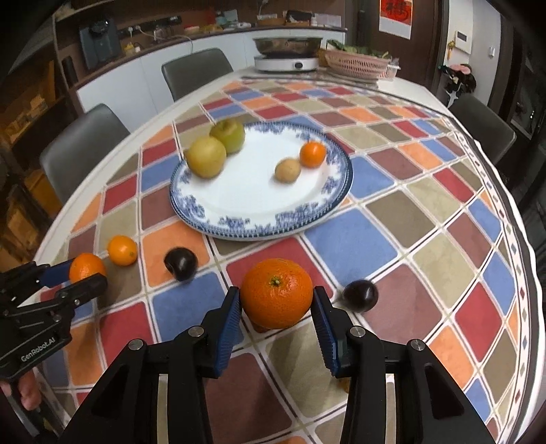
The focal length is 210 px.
[request] In screen terms, is the green apple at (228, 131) up or down from the blue-rimmed white plate at (243, 204)?
[reply] up
[request] If someone dragged the small orange at (275, 289) to the blue-rimmed white plate at (243, 204), would that drag bring the object closer to the camera or farther from it?
[reply] farther
[request] Is the measured width of the small orange at (275, 289) above 2.1 cm? Write 1 for yes and 0 for no.
[reply] 1
[request] Would getting the small orange at (275, 289) to the green apple involve moving it closer to the camera or farther from the camera?
[reply] farther
[request] Down or up in the picture: which way must the green apple go to end up at the small orange at (275, 289)?
[reply] down
